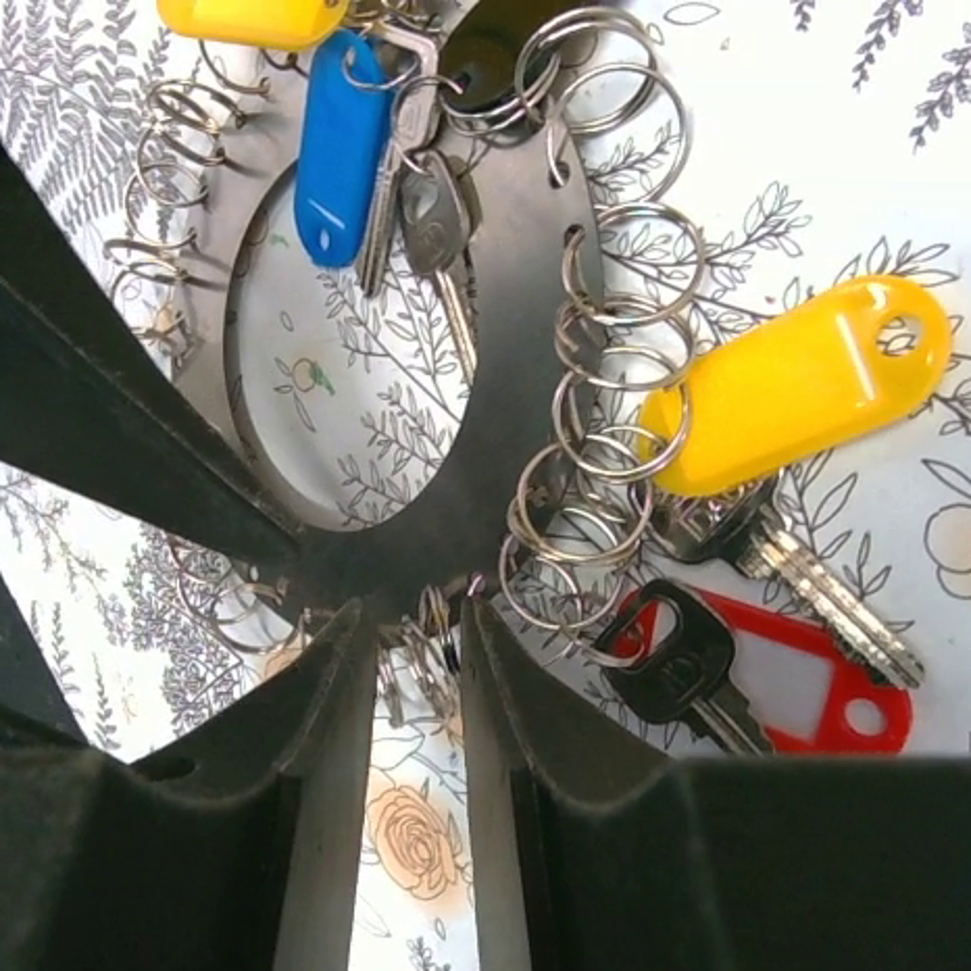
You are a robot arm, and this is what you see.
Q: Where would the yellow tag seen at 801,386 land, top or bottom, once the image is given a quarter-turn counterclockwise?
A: Top.
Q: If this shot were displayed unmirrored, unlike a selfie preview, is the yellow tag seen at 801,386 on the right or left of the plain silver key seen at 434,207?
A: Right.
